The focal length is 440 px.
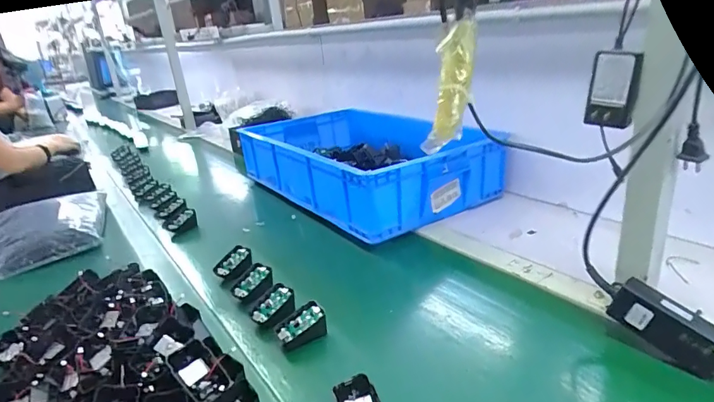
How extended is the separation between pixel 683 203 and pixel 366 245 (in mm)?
531

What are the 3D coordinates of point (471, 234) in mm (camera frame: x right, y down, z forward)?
(226, 65, 875)

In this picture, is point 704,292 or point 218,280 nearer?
point 704,292

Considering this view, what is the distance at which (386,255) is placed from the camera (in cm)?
87.2

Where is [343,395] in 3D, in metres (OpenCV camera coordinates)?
(-0.015, 0.209, 0.475)

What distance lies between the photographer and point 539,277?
0.69 metres

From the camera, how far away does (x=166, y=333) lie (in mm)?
526

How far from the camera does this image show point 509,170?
1006mm

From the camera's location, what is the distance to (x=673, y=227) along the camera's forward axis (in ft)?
2.35

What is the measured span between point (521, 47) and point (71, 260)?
3.377 feet

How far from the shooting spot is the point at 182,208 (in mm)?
1066

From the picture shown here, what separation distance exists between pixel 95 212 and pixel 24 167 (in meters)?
0.65

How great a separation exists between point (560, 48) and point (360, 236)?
582 mm

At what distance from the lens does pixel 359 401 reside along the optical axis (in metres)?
0.48

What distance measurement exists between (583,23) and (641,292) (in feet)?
2.23

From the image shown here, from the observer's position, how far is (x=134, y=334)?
54.5cm

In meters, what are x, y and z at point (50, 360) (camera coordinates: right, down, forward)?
(-0.378, 0.196, 0.547)

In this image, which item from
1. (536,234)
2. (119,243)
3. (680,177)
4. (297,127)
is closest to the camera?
(680,177)

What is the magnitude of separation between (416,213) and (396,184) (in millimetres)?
89

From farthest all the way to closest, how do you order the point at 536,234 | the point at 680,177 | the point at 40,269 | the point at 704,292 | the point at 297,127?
the point at 297,127 > the point at 40,269 > the point at 536,234 > the point at 680,177 > the point at 704,292

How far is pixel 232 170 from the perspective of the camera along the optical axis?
1.50m

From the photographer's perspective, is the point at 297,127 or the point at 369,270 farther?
the point at 297,127

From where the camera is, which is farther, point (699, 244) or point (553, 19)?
point (553, 19)
